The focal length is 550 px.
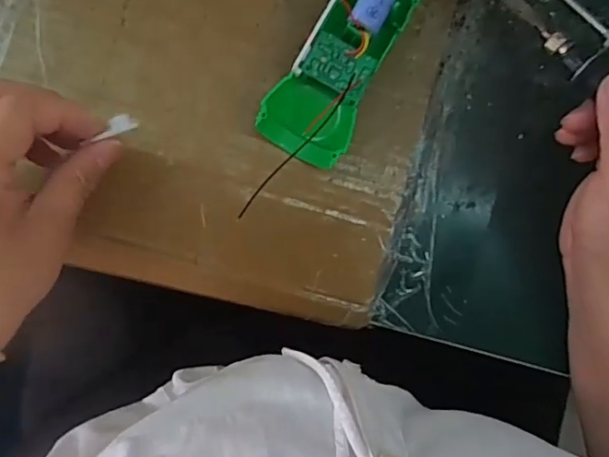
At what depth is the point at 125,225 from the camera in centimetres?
31.1

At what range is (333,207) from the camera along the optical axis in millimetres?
326

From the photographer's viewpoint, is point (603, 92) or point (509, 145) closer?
point (603, 92)

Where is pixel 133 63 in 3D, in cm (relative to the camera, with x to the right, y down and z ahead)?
(-10.0, -9.7, 31.2)

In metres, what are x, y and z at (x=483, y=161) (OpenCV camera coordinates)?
(0.107, -0.041, 0.336)

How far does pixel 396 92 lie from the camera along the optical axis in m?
0.323

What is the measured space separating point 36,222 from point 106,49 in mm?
123

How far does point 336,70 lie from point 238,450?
0.195 metres

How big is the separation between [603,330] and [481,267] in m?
0.071

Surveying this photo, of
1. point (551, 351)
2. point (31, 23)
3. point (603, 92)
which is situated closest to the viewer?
point (603, 92)

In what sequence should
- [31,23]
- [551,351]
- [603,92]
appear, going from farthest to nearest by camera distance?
[551,351], [31,23], [603,92]

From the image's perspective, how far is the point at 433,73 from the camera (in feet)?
1.066

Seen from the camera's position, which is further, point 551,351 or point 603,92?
point 551,351

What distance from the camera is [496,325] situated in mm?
371

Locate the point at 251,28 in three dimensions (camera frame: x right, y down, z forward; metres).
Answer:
(-0.032, -0.117, 0.316)

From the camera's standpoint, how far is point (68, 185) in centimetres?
24.7

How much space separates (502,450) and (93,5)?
1.021 ft

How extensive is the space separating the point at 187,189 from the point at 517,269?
20.7cm

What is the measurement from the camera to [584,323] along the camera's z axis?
0.313 metres

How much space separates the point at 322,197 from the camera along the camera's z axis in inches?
12.77

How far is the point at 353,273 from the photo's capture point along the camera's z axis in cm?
33.1

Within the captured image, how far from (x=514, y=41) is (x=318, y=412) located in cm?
24.0

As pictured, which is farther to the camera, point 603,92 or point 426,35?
point 426,35
